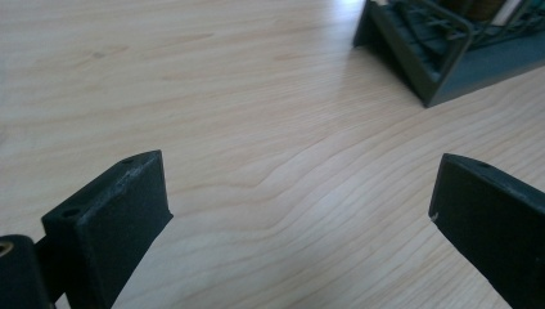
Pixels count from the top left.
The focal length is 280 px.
**I'm trying to tell which is farther from the camera, the rack @ 444,58 or the point at 152,131.**
the rack @ 444,58

**Report the depth value at the point at 329,189.**
15.6 cm

**Of the point at 160,286 and the point at 57,135, which is a longer way from the camera?**
the point at 57,135

